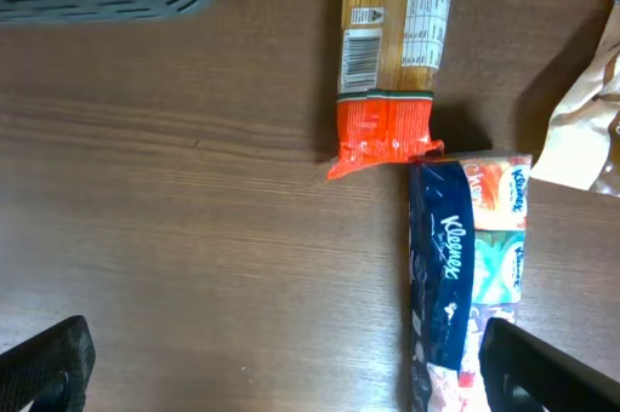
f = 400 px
How far in the gripper's pointing direction does the blue tissue pack @ 467,267 lie beyond the fingertips?
roughly 6.0 inches
How far apart sideways are the gripper tips and the beige bag @ 619,120, and in what direction?
9.5 inches right
What is the projected distance from the fingertips to the beige bag @ 619,120 along the approach direction?
roughly 8.3 inches
Looking at the gripper, is the blue tissue pack @ 467,267 off to its left or its right?
right
